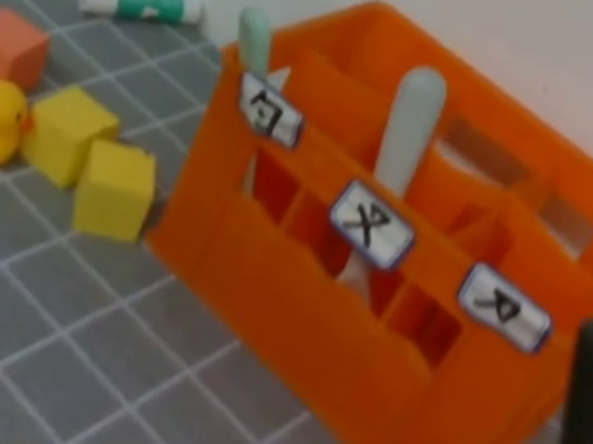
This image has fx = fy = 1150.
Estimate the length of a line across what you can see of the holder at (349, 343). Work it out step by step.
Physical size ≈ 18.3 cm
Opposite edges: (269, 367), (502, 90)
Size in pixels = √((502 − 269)² + (367 − 90)²) = 362 px
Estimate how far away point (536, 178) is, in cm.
57.8
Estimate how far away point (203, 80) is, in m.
0.744
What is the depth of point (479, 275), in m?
0.462
